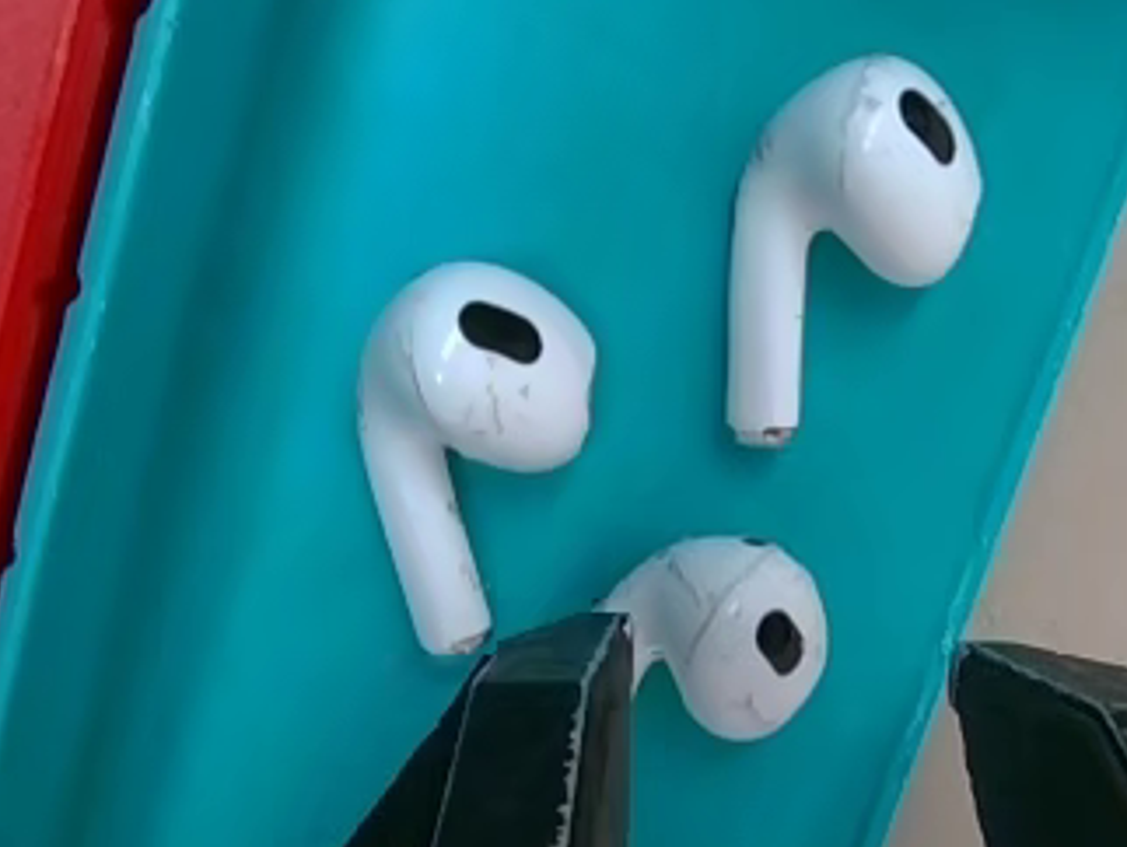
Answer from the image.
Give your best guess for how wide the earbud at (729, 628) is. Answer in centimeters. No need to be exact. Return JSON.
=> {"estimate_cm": 2}
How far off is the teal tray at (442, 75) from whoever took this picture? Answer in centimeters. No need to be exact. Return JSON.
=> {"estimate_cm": 11}
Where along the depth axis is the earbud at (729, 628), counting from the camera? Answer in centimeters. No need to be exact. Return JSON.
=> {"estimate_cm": 11}
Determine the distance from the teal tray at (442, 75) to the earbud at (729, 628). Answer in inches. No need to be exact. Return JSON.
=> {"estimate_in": 2}
